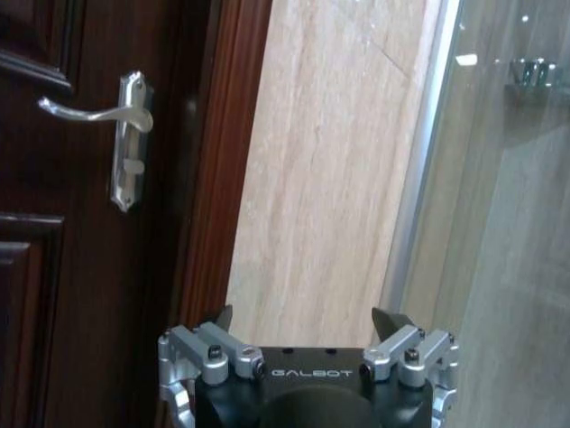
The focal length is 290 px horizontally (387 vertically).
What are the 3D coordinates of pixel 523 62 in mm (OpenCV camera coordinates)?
(527, -250, 646)

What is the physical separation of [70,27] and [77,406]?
1.351 ft

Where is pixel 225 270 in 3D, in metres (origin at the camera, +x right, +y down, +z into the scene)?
(-0.090, 0.063, 0.441)

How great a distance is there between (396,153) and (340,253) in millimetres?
249

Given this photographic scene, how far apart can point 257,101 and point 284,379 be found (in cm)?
37.3

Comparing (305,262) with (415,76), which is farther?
(415,76)

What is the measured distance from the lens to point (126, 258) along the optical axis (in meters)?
0.462

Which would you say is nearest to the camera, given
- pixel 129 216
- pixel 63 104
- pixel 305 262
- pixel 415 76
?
pixel 63 104

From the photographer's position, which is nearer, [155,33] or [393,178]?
[155,33]

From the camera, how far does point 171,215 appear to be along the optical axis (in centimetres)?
44.0

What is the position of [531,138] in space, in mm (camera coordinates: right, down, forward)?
(527, -121, 623)

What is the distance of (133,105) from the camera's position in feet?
1.399

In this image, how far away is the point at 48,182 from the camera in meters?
0.388

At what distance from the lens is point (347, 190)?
24.71 inches

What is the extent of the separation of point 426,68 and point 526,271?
42.4 cm

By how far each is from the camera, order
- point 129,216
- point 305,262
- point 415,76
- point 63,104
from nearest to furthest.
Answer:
point 63,104
point 129,216
point 305,262
point 415,76

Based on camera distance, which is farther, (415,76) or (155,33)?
(415,76)

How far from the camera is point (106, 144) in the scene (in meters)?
0.420

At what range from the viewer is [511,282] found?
622 mm

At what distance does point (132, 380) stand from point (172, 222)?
217 mm

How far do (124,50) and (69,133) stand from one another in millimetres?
111

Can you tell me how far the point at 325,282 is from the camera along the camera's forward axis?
63.2 cm

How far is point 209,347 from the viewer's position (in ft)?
0.454
